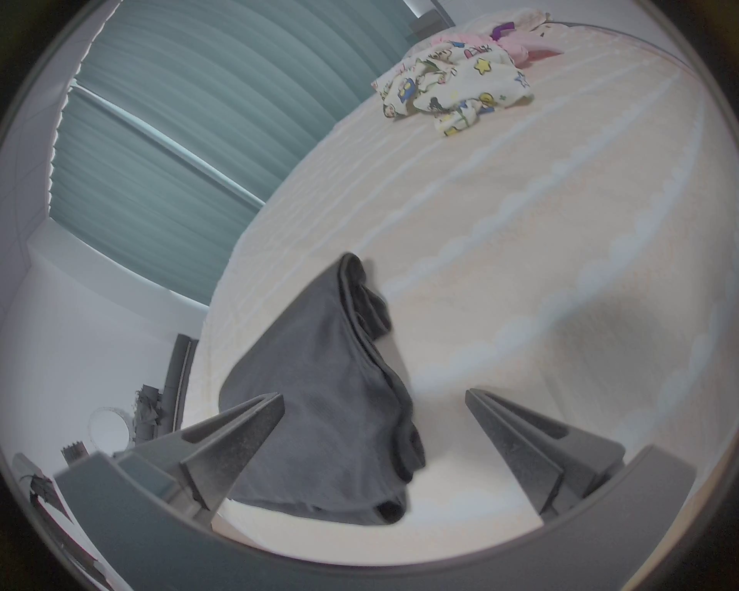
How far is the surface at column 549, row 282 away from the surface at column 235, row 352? approximately 472 millimetres
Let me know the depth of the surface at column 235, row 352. approximately 352 millimetres
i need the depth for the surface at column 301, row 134 approximately 1104 millimetres
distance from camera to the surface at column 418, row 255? approximately 158 millimetres
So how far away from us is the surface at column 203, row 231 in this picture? approximately 1404 millimetres
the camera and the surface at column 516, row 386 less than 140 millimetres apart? yes
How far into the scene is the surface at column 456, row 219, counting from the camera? approximately 147 millimetres
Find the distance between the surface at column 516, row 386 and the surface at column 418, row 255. approximately 115 millimetres
